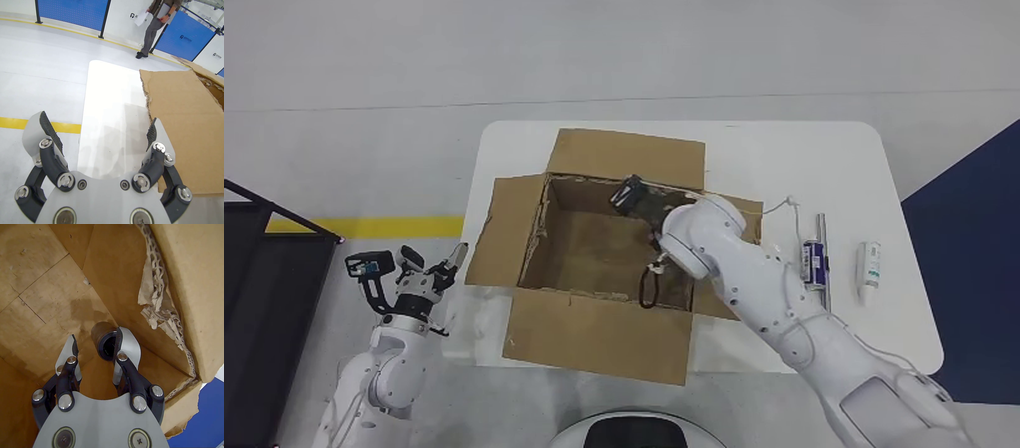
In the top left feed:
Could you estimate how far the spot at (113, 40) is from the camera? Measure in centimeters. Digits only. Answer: 254.3
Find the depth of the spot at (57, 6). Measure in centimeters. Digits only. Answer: 184.5
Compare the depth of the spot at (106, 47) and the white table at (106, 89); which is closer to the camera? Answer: white table at (106, 89)
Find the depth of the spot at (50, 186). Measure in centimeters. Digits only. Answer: 62.1
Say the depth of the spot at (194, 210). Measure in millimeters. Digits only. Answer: 209
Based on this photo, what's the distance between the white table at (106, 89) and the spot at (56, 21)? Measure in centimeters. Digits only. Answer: 281.0
